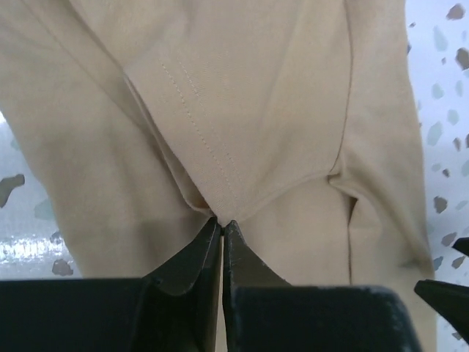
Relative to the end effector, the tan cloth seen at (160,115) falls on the left.
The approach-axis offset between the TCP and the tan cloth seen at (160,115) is 4.1 cm.
